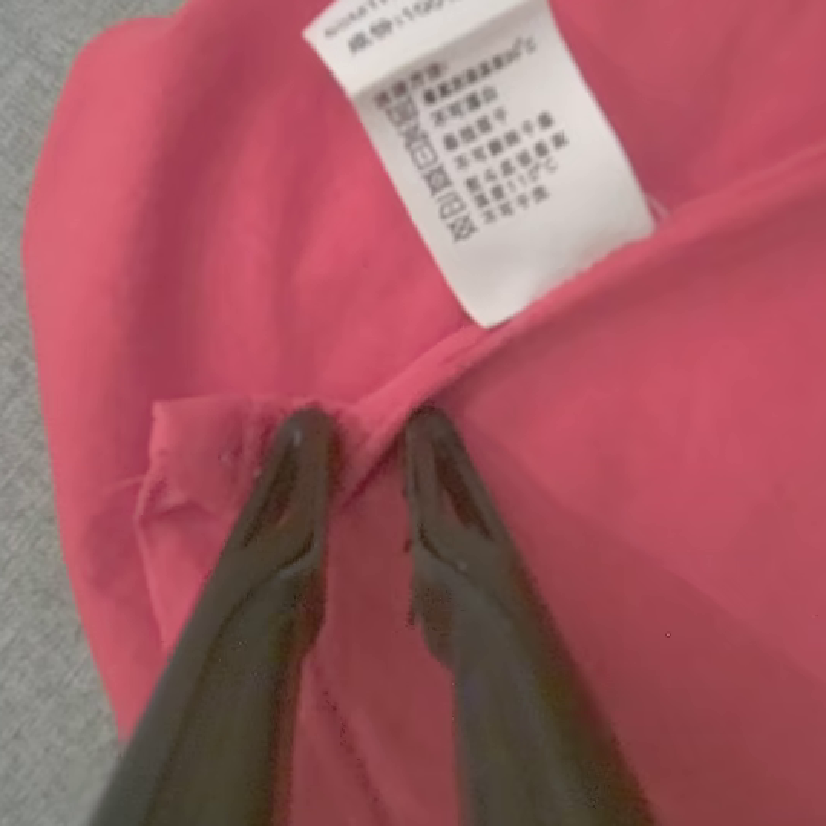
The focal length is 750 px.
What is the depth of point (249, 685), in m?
0.064
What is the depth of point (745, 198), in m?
0.095
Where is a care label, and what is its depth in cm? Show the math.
Pixel: (480, 126)
Edges: (382, 165), (571, 58)
Span in pixels = √((571 − 382)² + (165 − 58)²) = 217 px
Physical span ≈ 2.7 cm
Distance = focal length × physical span / span in pixels = 750 × 2.7 / 217 = 9.3 cm
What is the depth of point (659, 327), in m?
0.100
